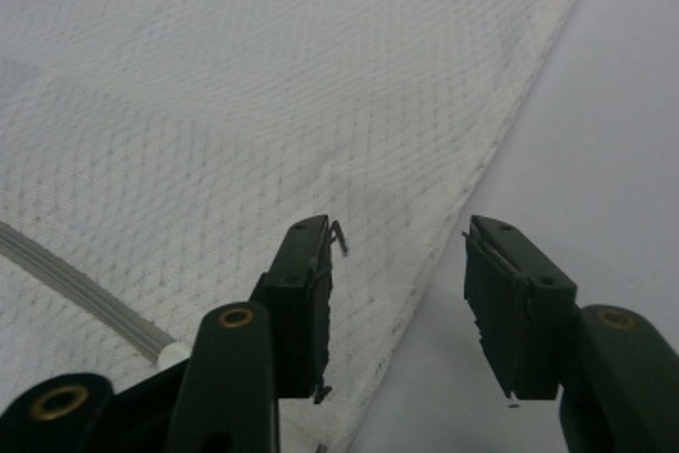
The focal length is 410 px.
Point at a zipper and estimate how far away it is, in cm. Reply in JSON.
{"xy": [61, 274], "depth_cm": 16.2}
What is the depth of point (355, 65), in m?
0.21
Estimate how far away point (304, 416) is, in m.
0.14
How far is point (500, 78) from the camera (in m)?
0.20
